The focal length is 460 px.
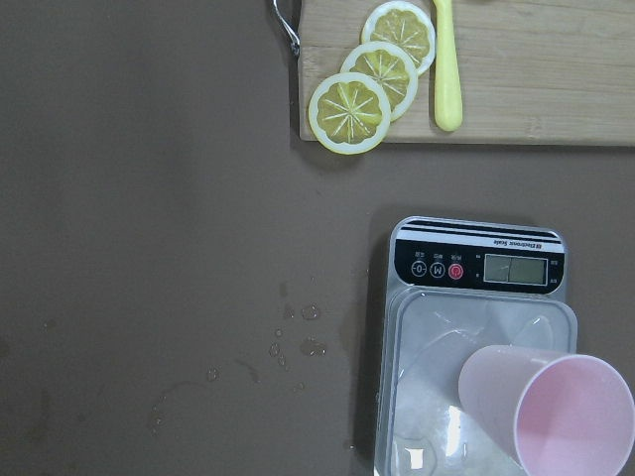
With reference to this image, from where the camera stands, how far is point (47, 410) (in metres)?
0.312

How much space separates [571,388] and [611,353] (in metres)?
0.139

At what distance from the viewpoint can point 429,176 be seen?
0.365 metres

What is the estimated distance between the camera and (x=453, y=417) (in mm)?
327

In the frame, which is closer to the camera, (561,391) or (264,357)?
(561,391)

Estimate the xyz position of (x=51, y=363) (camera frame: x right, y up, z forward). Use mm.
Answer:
(-181, -84, 313)

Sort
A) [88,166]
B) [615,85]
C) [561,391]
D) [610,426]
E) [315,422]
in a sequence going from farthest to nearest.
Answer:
[615,85], [315,422], [88,166], [561,391], [610,426]

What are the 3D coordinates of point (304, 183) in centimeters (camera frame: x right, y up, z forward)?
(-1.0, 4.3, 34.6)

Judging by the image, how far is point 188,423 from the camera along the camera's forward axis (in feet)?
1.081

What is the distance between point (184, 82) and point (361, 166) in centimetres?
14.3

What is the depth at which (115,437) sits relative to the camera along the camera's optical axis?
320mm

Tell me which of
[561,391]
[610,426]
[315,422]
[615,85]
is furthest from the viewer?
[615,85]

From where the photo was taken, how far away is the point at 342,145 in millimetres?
330

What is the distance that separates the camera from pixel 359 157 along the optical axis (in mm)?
355

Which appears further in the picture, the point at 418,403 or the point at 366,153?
the point at 366,153

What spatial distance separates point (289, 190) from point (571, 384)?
22.8 cm

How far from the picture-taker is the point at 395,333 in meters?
0.322

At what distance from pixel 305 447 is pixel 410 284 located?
0.145 m

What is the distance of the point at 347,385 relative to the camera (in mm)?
352

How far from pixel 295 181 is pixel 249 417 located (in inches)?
6.97

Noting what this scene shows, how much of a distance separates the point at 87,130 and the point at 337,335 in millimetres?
231

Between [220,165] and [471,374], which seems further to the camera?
[220,165]

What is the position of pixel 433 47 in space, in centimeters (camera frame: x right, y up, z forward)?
(8.6, 14.5, 34.4)
